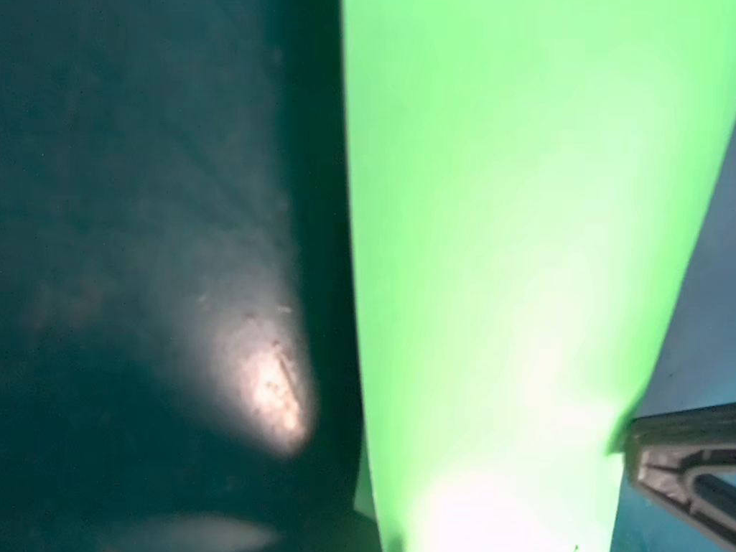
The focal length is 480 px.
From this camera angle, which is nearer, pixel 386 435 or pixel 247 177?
pixel 247 177

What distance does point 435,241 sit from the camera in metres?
0.083

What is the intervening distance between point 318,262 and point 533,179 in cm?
4.1

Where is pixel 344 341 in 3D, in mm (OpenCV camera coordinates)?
(-4, 11, 83)

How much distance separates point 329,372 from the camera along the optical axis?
0.277 feet

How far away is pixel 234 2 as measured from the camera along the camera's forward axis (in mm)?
62

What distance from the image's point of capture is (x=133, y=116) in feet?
0.199

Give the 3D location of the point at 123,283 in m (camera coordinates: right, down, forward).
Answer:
(-0.032, 0.001, 0.066)

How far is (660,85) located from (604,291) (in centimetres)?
4.2

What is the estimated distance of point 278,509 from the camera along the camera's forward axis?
8.8cm

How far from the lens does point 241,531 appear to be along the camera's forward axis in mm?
86

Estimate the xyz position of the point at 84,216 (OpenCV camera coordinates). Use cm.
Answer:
(-3.5, -0.7, 6.1)

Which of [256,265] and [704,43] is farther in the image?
[704,43]

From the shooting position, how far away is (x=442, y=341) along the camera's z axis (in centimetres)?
9.1

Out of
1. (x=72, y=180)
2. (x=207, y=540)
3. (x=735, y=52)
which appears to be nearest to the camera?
(x=72, y=180)

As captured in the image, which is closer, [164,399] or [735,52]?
[164,399]

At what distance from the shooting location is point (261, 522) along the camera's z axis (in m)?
0.087

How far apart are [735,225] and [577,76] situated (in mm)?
96

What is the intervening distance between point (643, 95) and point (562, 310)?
0.044 m

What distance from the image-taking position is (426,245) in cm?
8.2

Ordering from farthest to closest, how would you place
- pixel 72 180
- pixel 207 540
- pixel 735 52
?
1. pixel 735 52
2. pixel 207 540
3. pixel 72 180

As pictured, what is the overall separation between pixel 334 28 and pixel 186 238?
3.3 cm

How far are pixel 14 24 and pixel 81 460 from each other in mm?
51
